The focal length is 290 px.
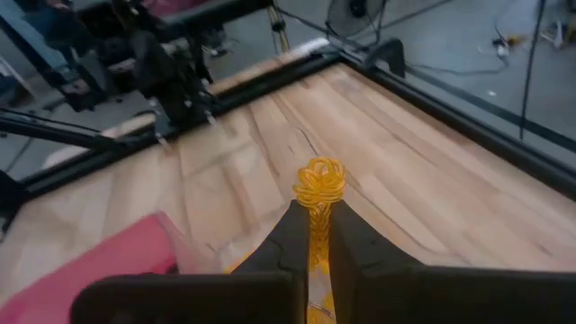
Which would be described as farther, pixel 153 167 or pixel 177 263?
pixel 153 167

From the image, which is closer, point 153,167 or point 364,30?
point 153,167

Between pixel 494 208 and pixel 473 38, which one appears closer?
pixel 494 208

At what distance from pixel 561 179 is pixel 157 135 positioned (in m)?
0.610

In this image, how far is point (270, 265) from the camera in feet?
0.200

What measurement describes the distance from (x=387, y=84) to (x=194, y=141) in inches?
14.80

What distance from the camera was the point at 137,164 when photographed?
22.45 inches

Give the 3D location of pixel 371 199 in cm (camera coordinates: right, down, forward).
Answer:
(10.5, 4.2, 35.4)

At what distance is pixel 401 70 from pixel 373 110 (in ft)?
0.541

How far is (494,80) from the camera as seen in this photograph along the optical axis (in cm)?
180.1

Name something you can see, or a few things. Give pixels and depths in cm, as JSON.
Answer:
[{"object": "orange spring keychain", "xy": [319, 183], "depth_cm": 10.3}]

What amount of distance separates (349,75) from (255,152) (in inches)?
10.43

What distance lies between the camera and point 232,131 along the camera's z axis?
22.00 inches

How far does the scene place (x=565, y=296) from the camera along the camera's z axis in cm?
3.6

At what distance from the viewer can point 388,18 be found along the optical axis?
9.868 feet

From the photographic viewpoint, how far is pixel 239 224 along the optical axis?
0.383 m

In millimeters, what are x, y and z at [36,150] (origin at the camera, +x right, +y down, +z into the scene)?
(-2106, -118, 2447)

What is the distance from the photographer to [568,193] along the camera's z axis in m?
0.292
